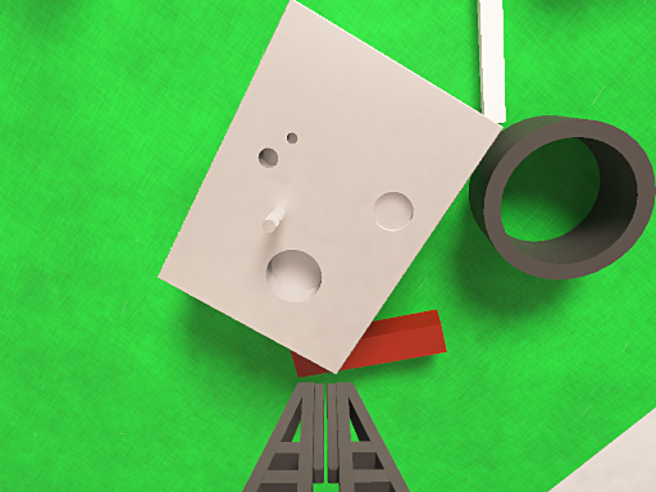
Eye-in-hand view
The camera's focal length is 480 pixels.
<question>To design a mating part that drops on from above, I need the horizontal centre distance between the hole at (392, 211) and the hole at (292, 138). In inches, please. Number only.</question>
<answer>2.6</answer>
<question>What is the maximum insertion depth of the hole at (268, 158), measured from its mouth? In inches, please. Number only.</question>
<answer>0.4</answer>
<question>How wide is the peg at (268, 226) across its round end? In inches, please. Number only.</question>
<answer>0.3</answer>
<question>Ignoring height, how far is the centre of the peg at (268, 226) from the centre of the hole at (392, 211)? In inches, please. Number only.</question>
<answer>2.5</answer>
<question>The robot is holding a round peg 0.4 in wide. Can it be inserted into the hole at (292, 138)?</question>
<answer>No</answer>
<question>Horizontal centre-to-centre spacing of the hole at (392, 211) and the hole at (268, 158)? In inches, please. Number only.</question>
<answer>2.9</answer>
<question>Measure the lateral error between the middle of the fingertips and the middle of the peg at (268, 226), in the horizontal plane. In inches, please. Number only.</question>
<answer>1.6</answer>
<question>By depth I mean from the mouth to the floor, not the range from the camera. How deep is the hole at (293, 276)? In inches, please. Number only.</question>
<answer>0.6</answer>
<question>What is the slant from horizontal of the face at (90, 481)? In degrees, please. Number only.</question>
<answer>0</answer>
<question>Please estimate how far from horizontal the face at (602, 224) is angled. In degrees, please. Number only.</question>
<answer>90</answer>
